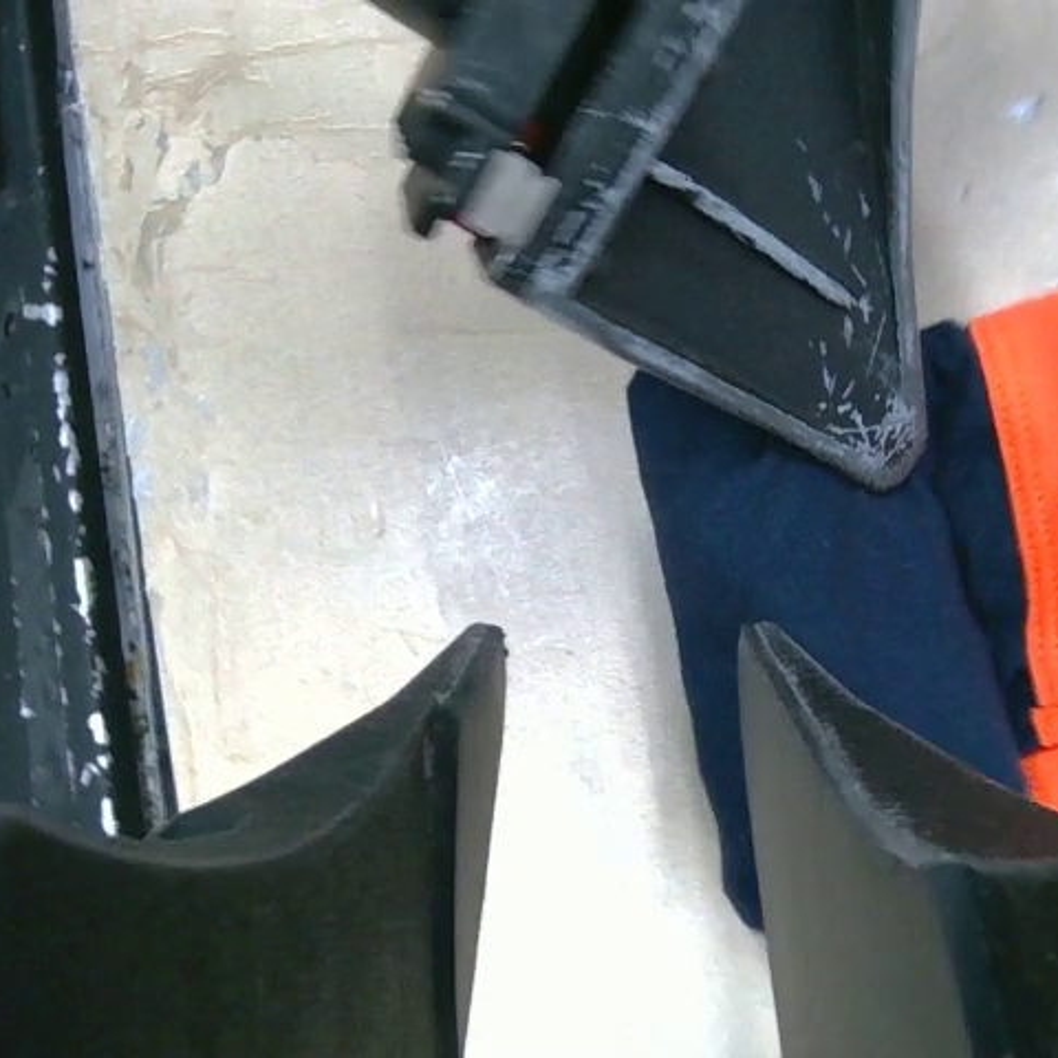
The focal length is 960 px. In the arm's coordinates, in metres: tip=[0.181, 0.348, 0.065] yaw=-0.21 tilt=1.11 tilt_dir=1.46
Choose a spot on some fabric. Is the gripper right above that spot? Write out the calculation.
Fabric: at (1032, 600)
Where the gripper would land: (667, 662)
Offset right in the picture ≈ 0.068 m
Offset up in the picture ≈ 0.008 m
Picture right, in the arm's axes = (cos(yaw), sin(yaw)) = (cos(-0.21), sin(-0.21)) = (0.978, -0.208)
Picture up, in the arm's axes = (-sin(yaw), cos(yaw)) = (0.208, 0.978)
Move = offset right · picture right + offset up · picture up = 0.068 · (0.978, -0.208) + 0.008 · (0.208, 0.978) = (0.068, -0.006) m
Target = tip + move = (0.181, 0.348) + (0.068, -0.006) = (0.249, 0.342) m
Length of the move = √(0.068² + (-0.006)²) = 0.068 m
Lined up (within 0.02 m)? 0.068 ≥ 0.02, so no
